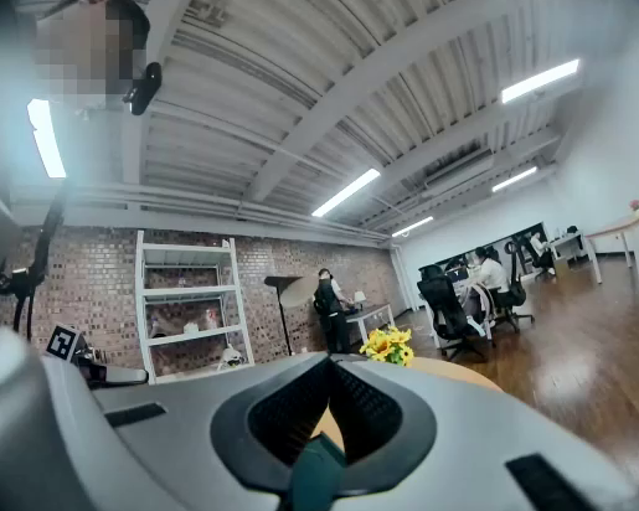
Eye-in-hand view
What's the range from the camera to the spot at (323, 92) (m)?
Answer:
Approx. 1.57 m.
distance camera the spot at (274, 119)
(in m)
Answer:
Approx. 1.79 m.
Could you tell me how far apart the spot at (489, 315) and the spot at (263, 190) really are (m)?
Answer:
Approx. 3.27 m.
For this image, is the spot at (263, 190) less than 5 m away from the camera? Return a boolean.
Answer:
True
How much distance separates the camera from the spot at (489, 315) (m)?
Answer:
Approx. 1.56 m.
